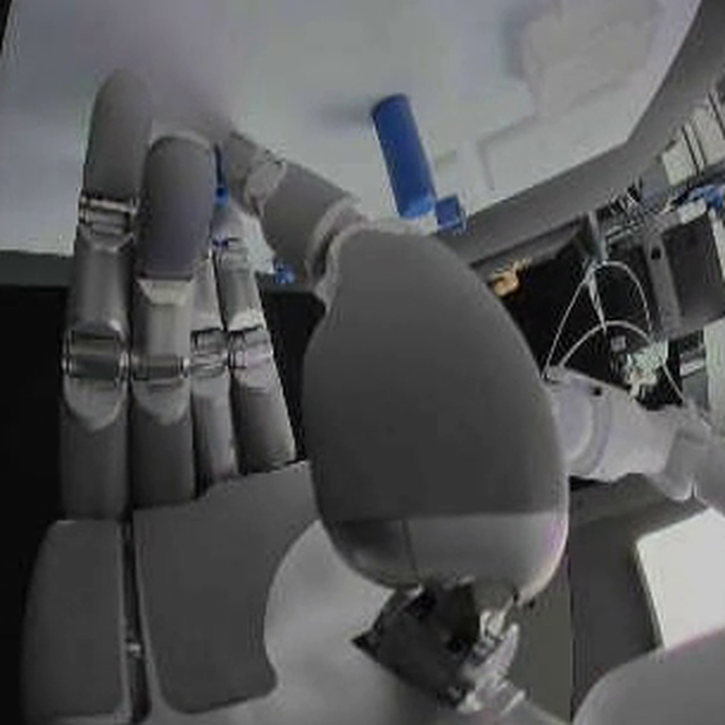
Comparing the surface at (440, 184) and the blue peg located at (405, 146), the smaller distance from the camera belongs to the blue peg located at (405, 146).
Measured from the camera, the farther of the surface at (58, 272) and the surface at (253, 1) is the surface at (58, 272).
Between the surface at (528, 158) and the surface at (41, 20), the one lying at greater depth is the surface at (528, 158).
The image puts the surface at (533, 324) at a depth of 266.8 cm.
Seen from the camera, the surface at (440, 143) lies at a depth of 17.2 cm.
The distance from the surface at (440, 143) to the blue peg located at (405, 146) is 8.5 cm.
